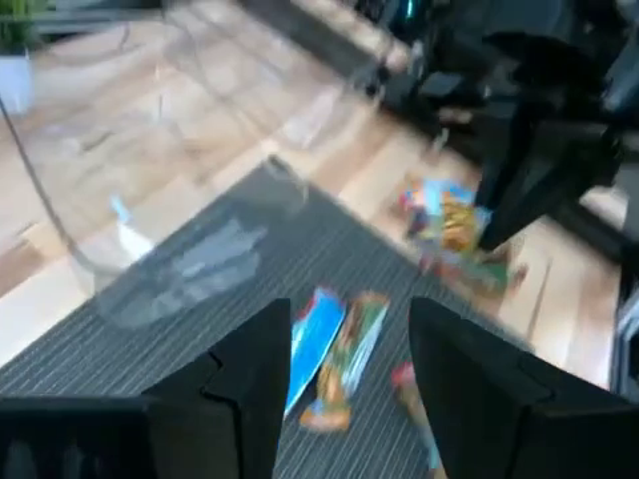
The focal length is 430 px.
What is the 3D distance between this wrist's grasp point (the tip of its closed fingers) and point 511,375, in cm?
4.8

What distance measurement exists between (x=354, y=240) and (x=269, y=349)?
39.6 centimetres

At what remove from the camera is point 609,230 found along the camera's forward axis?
0.628 m

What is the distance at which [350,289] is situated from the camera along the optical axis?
42.9cm

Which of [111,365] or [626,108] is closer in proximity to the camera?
[626,108]

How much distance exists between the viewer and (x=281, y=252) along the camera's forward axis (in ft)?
1.398

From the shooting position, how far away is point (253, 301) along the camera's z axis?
38.5 centimetres

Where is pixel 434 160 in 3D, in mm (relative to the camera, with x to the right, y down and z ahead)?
(161, -111, 607)

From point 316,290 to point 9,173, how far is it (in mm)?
293

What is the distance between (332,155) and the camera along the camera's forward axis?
21.17 inches

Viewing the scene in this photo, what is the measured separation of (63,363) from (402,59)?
2.189 ft

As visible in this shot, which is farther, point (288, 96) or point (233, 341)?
point (288, 96)

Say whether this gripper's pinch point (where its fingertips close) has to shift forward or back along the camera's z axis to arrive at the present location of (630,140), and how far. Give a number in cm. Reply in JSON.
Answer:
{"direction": "forward", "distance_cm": 11.2}

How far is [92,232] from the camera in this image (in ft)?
1.212

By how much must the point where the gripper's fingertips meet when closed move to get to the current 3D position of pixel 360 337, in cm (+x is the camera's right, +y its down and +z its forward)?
(2.7, 6.7, 27.3)

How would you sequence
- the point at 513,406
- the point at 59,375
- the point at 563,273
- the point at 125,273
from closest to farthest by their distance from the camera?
the point at 513,406 < the point at 59,375 < the point at 125,273 < the point at 563,273

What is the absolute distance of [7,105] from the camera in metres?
0.398

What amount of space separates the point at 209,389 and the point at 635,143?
0.249 m

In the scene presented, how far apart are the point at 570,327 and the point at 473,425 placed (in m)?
0.517

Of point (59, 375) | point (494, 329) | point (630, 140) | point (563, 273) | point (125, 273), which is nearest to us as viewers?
point (630, 140)

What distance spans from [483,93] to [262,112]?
32.0 cm

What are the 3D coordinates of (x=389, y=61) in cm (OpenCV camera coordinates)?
(11.5, -29.3, 71.3)

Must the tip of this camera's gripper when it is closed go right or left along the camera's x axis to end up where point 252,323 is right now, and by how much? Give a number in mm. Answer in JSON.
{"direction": "left", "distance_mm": 23}

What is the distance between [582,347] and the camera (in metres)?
0.496

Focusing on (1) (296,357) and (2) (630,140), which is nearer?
(2) (630,140)

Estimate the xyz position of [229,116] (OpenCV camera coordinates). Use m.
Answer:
(-0.107, -0.147, 0.513)

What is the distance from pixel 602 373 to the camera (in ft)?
1.585
